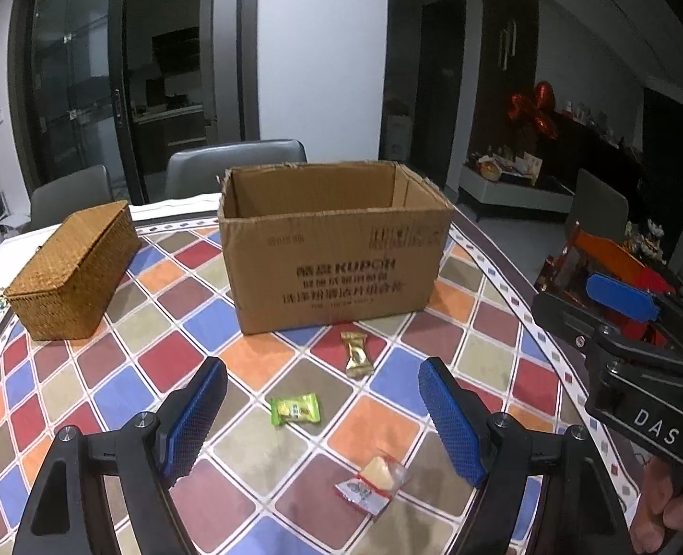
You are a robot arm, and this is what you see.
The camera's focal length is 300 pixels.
<question>Which is the more faraway one, pixel (398, 126) or the open brown cardboard box at pixel (334, 268)?</question>
<answer>pixel (398, 126)</answer>
<question>Estimate the distance that separates the green-wrapped candy at pixel (295, 408) and the checkered table at pixel (144, 364). [m] Number only.</question>
<answer>0.189</answer>
<question>I want to know how far the green-wrapped candy at pixel (295, 408) is from the camera. [m] Number only.</question>
<answer>0.247</answer>
<question>Looking at this photo, what's the depth of the checkered table at pixel (144, 364), in m? Number only.</question>
<answer>0.275</answer>
<question>Can you measure the open brown cardboard box at pixel (334, 268) to pixel (387, 212), in m? Number only.</question>
<answer>0.076</answer>
<question>Looking at this photo, what's the depth of pixel (210, 364), in m? Number only.</question>
<answer>0.102</answer>
